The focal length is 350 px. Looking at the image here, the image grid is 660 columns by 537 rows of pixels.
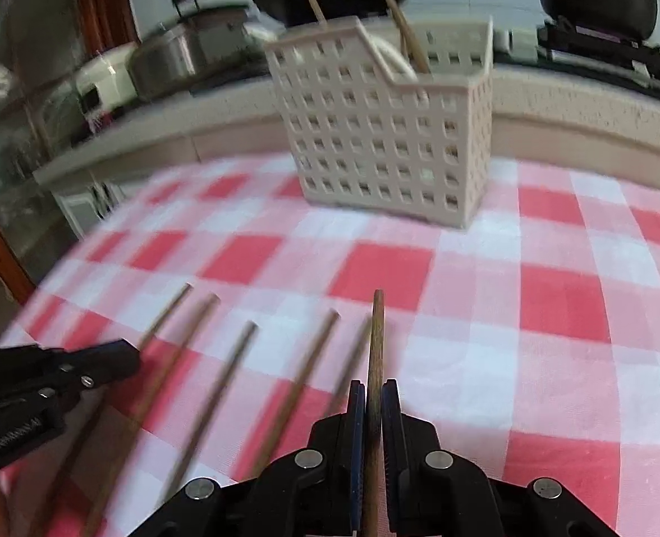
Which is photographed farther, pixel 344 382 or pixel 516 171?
pixel 516 171

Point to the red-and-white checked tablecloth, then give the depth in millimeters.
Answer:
[594,330], 146 millimeters

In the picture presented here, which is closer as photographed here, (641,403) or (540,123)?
(641,403)

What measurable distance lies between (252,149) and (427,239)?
304 millimetres

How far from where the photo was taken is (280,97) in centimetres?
23.8

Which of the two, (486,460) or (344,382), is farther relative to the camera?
(344,382)

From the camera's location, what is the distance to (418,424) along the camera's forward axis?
9.2 cm

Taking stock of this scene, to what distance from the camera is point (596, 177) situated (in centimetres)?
26.4

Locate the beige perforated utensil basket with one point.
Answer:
[385, 144]

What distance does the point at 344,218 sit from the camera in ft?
0.892

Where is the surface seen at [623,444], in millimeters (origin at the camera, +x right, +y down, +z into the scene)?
(128, 74, 96)

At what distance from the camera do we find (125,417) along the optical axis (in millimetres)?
166

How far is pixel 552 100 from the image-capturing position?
23.6cm

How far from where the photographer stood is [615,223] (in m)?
0.210

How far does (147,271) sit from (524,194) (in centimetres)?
33.5

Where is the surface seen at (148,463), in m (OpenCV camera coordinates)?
(-0.099, 0.096, 0.142)

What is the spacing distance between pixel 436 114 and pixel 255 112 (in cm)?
26.4

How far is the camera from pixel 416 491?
0.216ft

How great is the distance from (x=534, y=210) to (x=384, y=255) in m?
0.131
